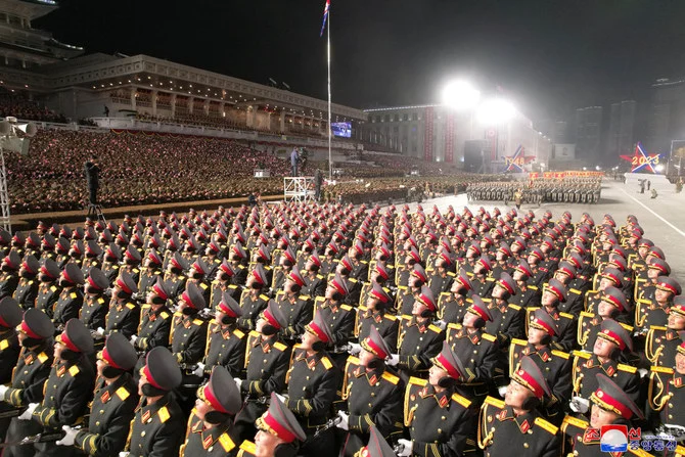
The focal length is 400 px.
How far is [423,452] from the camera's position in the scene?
3340mm

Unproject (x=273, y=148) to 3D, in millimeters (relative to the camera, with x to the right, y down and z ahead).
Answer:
(-9175, -10603, 53031)

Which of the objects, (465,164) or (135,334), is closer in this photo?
(135,334)

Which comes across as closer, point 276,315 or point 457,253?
point 276,315

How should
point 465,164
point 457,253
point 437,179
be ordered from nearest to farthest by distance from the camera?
1. point 457,253
2. point 437,179
3. point 465,164

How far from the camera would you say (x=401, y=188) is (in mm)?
31438

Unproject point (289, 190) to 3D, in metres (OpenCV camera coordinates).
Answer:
(-3.59, -2.58, 27.19)

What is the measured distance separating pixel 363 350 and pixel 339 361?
49.4 inches

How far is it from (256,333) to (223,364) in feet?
1.74

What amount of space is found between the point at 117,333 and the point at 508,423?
3.43 meters

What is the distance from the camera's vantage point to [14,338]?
4730mm

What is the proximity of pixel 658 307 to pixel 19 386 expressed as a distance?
807 centimetres

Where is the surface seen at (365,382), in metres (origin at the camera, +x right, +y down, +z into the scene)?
(0.22, 1.45, 3.74)

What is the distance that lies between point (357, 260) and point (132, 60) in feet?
122

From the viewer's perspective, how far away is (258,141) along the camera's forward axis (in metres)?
50.6

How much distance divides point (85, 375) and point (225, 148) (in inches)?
1606

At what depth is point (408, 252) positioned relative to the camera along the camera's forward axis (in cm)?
830

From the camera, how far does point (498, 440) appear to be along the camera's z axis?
10.2 ft

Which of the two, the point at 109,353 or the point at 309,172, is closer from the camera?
the point at 109,353

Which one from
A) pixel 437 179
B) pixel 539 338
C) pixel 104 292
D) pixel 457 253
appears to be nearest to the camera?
pixel 539 338

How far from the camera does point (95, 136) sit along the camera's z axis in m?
31.9

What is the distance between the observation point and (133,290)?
20.6 feet

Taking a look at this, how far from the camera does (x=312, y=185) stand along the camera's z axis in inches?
1057
